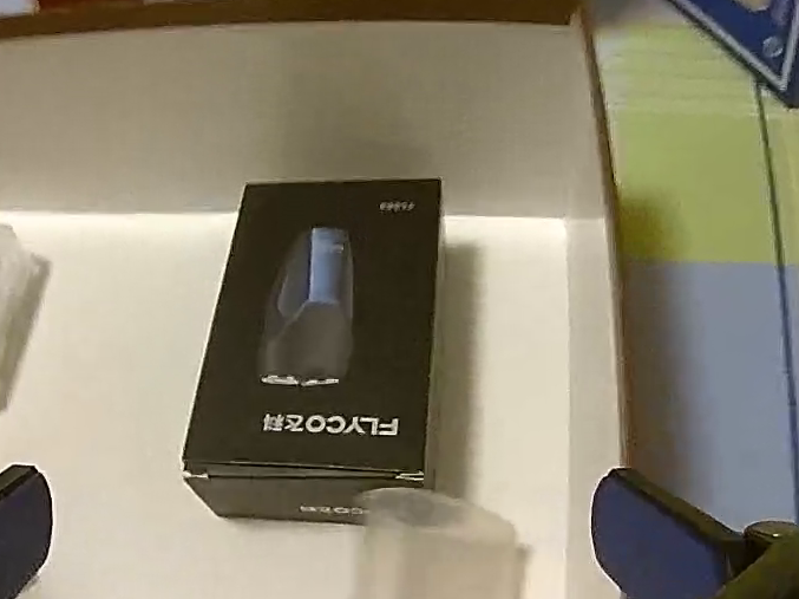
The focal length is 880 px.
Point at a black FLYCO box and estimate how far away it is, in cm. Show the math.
Pixel: (314, 378)
Opposite edges: (208, 342), (432, 353)
Size in the image = √((432 − 208)² + (353 − 342)²) = 224 px
Real size ≈ 7.8 cm
Depth = focal length × real size / size in the image = 880 × 7.8 / 224 = 30.6 cm
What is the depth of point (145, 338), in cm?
36.4
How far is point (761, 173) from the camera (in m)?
0.377
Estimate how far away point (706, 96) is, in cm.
41.3
